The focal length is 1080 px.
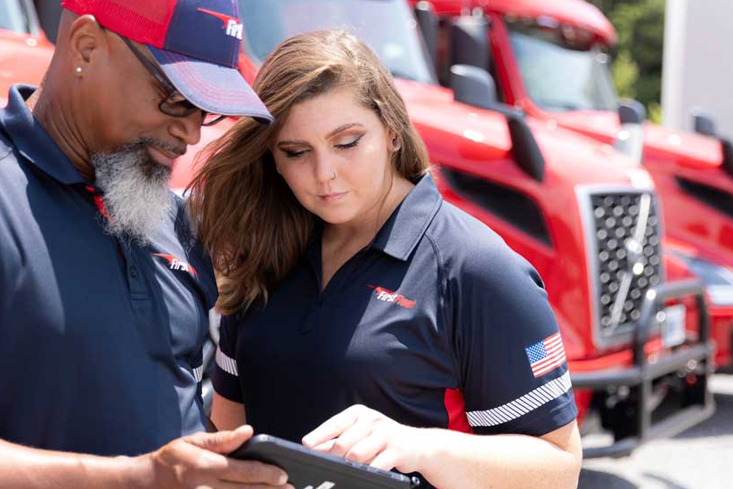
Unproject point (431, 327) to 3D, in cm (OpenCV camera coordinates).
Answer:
(12, 15, 193)

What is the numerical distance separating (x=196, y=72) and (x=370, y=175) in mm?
476

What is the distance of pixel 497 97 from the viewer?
8.05 m

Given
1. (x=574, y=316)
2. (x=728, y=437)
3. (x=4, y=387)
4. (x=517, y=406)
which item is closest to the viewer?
(x=4, y=387)

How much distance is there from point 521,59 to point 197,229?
6346 mm

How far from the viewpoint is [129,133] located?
68.3 inches

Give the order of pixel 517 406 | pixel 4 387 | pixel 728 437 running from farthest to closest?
pixel 728 437, pixel 517 406, pixel 4 387

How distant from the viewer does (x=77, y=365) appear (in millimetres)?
1596

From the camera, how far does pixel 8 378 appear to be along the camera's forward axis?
156 centimetres

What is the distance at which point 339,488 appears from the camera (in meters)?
1.68

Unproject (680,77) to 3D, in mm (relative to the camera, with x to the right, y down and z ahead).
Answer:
(3221, -1705, 11197)

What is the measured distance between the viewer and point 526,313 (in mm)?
1906

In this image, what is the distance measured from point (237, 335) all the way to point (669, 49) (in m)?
10.0

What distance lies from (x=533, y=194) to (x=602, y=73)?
13.0 feet

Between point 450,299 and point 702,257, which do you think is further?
point 702,257

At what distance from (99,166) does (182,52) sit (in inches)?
9.1

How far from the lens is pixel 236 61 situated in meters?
1.79

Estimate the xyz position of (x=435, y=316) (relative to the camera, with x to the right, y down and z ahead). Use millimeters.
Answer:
(124, 129, 1931)

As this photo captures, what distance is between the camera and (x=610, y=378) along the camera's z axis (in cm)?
498

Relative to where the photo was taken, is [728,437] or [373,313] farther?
[728,437]

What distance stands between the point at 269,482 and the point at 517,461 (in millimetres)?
576

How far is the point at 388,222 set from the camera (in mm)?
2064

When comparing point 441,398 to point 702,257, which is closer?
point 441,398
